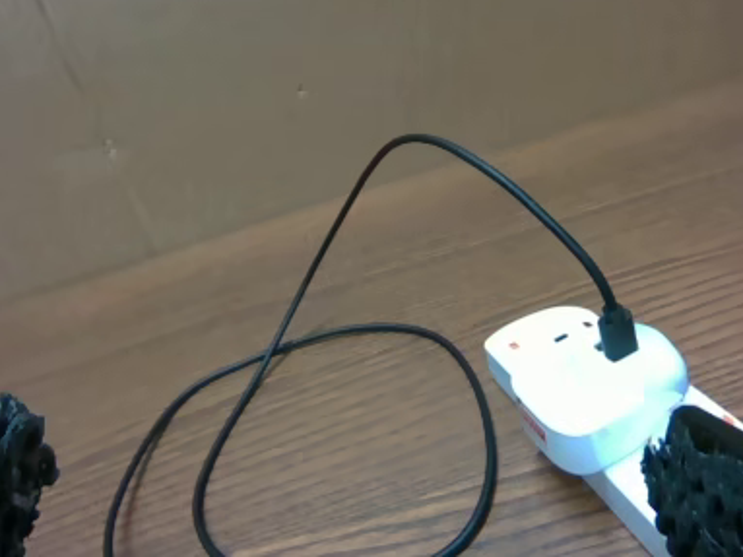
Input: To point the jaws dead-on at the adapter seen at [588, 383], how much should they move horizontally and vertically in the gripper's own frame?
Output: 4 in to the right and 4 in down
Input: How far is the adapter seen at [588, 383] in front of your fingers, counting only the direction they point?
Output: roughly 6 in
